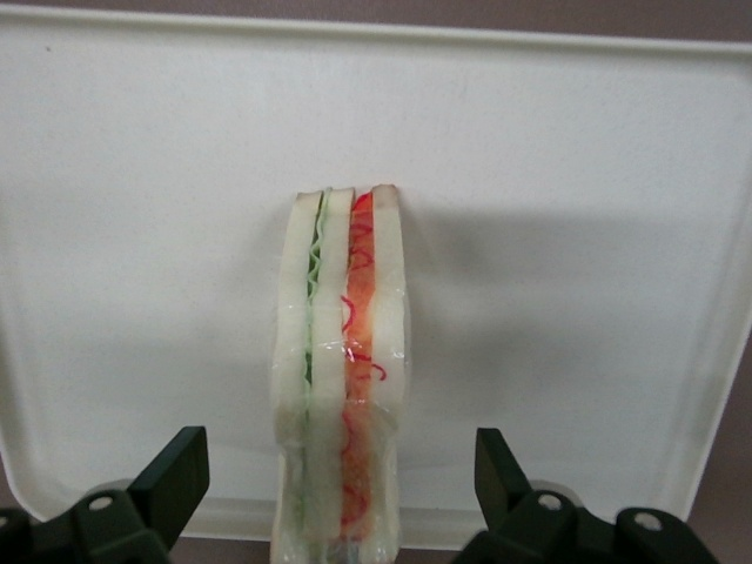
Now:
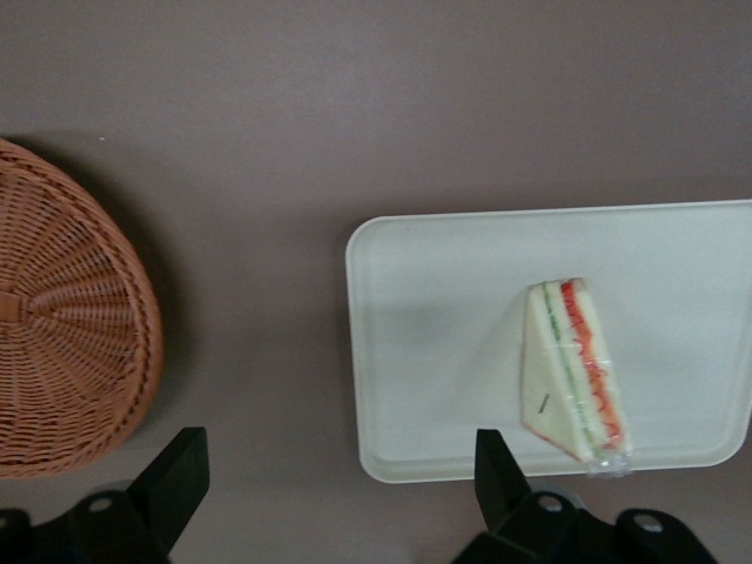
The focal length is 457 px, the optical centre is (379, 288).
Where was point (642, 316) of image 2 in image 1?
[516, 277]
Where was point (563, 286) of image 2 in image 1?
[358, 198]
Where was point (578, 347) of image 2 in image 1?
[345, 313]
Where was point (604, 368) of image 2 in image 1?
[382, 362]
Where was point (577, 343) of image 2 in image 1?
[345, 306]
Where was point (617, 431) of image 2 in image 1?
[362, 509]
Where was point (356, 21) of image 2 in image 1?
out of view
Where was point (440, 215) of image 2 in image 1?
[104, 22]
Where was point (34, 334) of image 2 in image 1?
out of view
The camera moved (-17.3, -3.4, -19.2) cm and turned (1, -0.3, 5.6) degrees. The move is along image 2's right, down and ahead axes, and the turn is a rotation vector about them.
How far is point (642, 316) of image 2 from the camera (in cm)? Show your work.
Same point in image 1: (516, 277)
Lens distortion: small
Corrected for the turn = (516, 277) rotated by (-1, 0.3, -5.6) degrees = (517, 272)
Shift in x = 517 - 642 = -125 px
Pixels from centre = 517 - 379 = 138 px
Depth = (focal length × move right - pixels from centre × move ahead) / shift = (457 × (-17.3) - 138 × (-19.2)) / (-125) = (-7906.1 - (-2649.6)) / (-125) = -5256.5 / (-125) = 42.1 cm
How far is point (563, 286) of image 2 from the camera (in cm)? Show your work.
Same point in image 1: (358, 198)
Lens distortion: small
Corrected for the turn = (358, 198) rotated by (-1, 0.3, -5.6) degrees = (352, 209)
Shift in x = 352 - 563 = -211 px
Pixels from centre = 352 - 379 = -27 px
Depth = (focal length × move right - pixels from centre × move ahead) / shift = (457 × (-17.3) - (-27) × (-19.2)) / (-211) = (-7906.1 - 518.4) / (-211) = -8424.5 / (-211) = 39.9 cm
